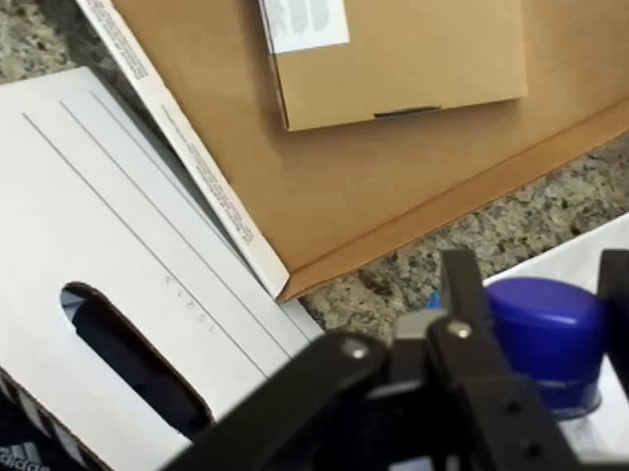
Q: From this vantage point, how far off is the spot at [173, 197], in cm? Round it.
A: around 49 cm
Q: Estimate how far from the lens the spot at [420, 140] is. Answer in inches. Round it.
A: around 20 in
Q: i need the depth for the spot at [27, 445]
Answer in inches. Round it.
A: around 17 in
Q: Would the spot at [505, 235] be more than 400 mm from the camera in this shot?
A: yes
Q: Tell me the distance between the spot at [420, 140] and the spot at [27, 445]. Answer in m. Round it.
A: around 0.31 m
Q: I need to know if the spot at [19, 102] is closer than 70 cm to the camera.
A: yes
